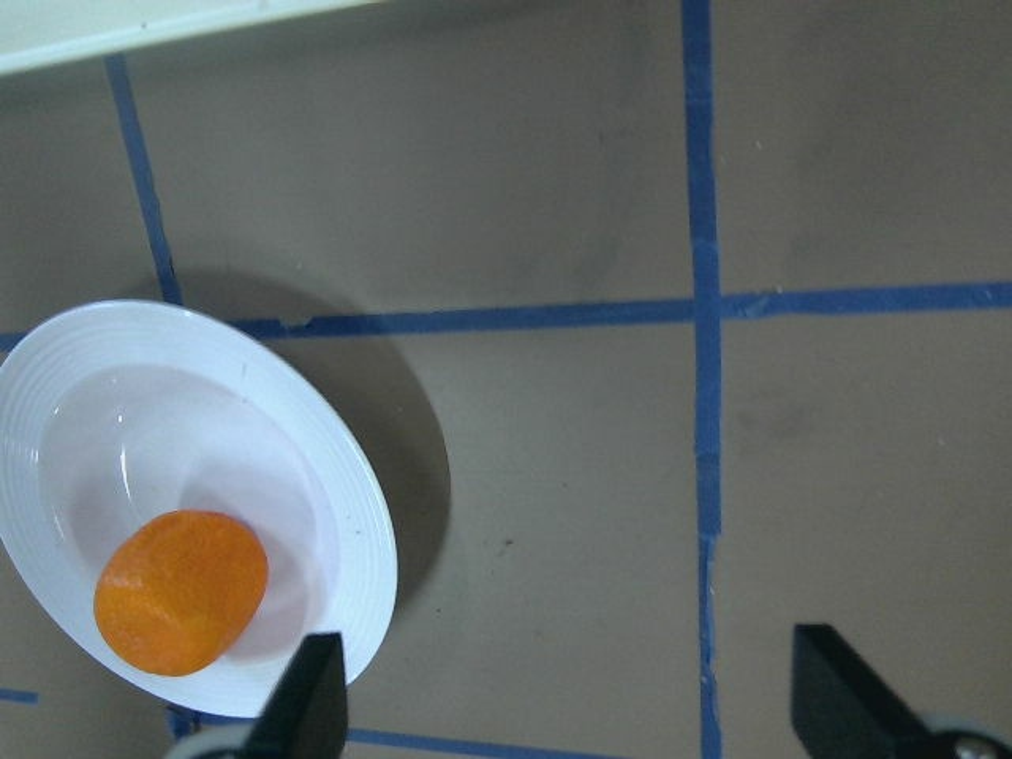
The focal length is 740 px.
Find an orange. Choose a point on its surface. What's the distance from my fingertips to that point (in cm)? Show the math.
Where the fingertips would meet: pixel (563, 644), depth ≈ 16.0 cm
Orange: pixel (181, 589), depth ≈ 32.5 cm
Forward = object depth - fingertip depth = 32.5 - 16.0 = 16.5 cm
Right of the fingertips ≈ -15.7 cm
Down from the fingertips ≈ 3.5 cm
Total distance = sqrt(forward^2 + right^2 + down^2) = sqrt(16.5^2 + (-15.7)^2 + 3.5^2) = 23.0 cm
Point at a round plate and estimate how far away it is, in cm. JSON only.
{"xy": [146, 410], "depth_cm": 35.6}
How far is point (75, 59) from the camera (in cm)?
31.8
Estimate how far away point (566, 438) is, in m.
0.33
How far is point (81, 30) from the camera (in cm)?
31.1
